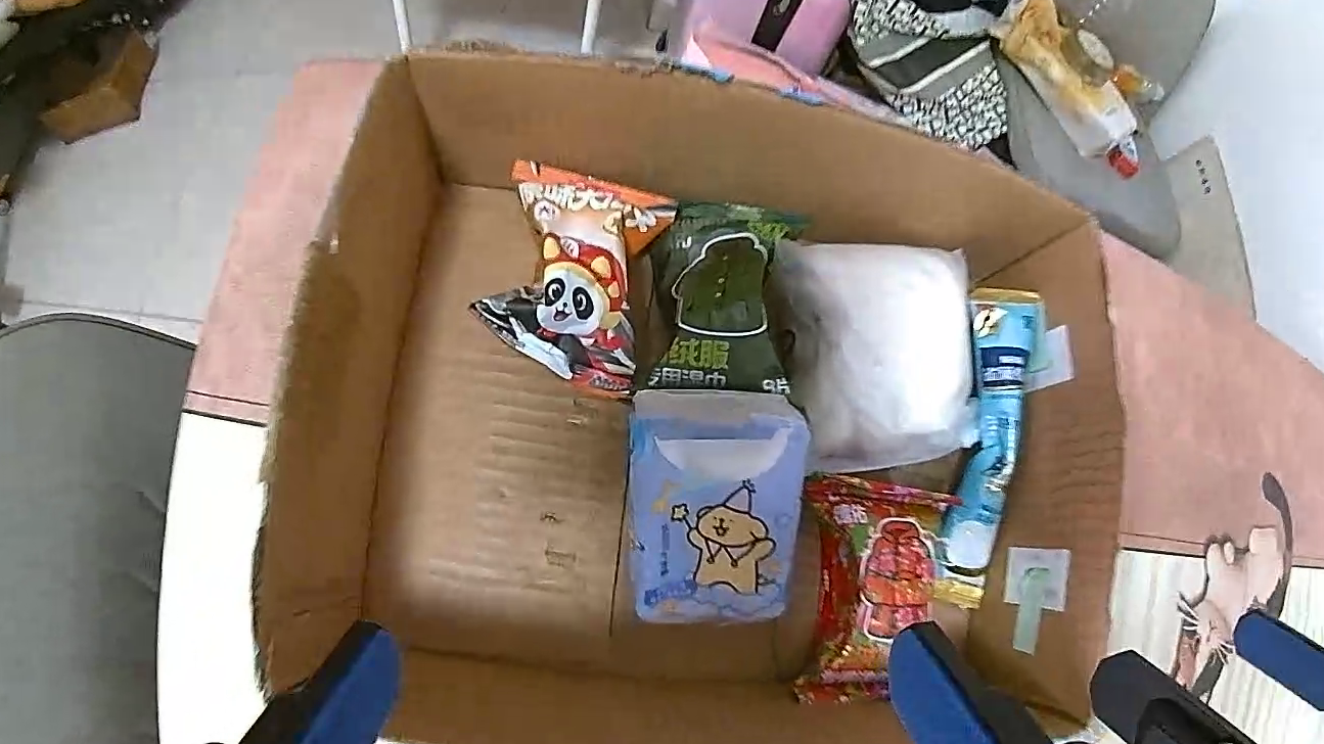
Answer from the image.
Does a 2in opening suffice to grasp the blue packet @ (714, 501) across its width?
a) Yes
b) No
b
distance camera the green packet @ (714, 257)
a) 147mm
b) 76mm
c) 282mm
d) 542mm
c
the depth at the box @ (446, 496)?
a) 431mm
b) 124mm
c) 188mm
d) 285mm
d
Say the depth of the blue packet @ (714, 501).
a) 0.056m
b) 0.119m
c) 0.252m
c
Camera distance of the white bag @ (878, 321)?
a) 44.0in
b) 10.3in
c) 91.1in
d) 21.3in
b
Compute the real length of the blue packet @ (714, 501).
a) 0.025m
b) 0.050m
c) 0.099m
c
